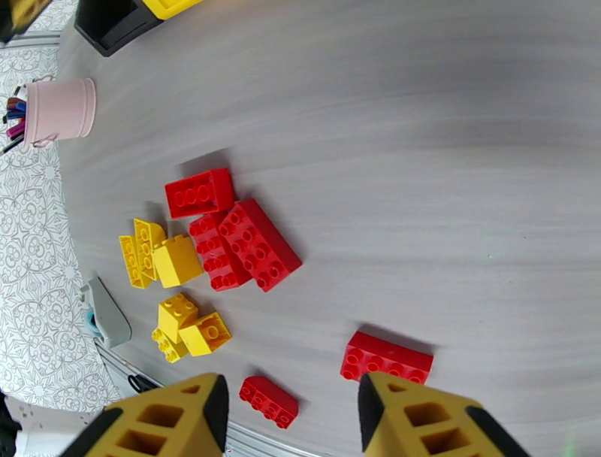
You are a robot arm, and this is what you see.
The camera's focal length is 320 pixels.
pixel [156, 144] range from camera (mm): 289
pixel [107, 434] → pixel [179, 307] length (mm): 272
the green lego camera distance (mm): not visible
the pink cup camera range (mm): 298
